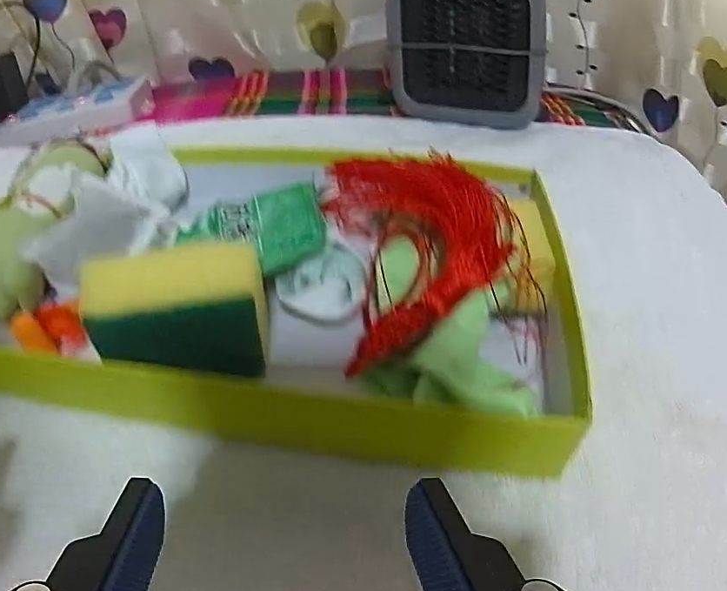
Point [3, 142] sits 0.411 metres from the camera.
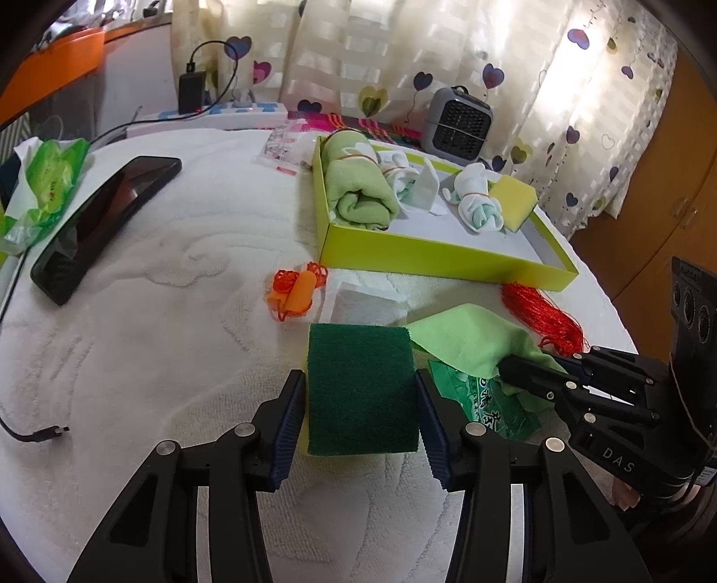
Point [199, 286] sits 0.144 metres from the camera.
